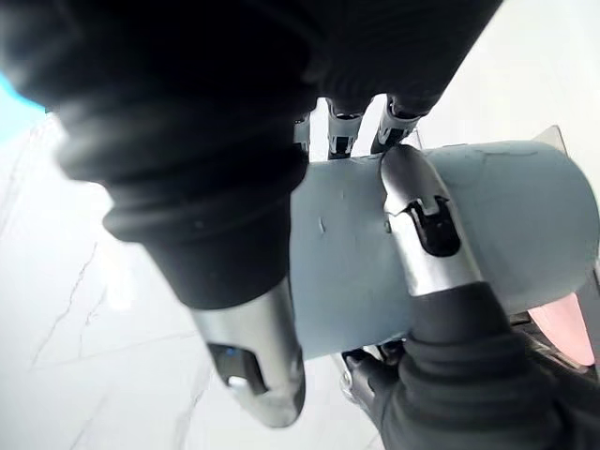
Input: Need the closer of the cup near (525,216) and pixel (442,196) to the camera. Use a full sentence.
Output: Of the cup near (525,216) and pixel (442,196), the camera is closer to pixel (442,196).
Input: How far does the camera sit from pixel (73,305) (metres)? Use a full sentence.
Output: In camera coordinates, pixel (73,305) has a depth of 0.766 metres.
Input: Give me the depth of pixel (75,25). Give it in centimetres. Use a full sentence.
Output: The distance between the lens and pixel (75,25) is 3.7 centimetres.
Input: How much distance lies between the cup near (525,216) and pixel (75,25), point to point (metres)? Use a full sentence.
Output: The distance from the cup near (525,216) to pixel (75,25) is 0.133 metres.
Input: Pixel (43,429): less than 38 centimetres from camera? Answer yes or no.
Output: No
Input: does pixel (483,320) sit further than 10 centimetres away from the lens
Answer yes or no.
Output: No
